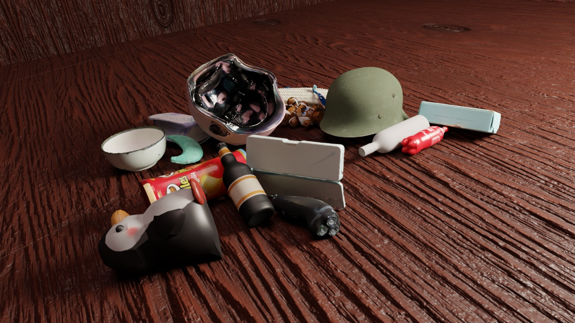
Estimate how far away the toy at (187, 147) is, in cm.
101.9
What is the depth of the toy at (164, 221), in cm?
67.8
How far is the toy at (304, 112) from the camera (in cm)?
112.9
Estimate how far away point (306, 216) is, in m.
0.708
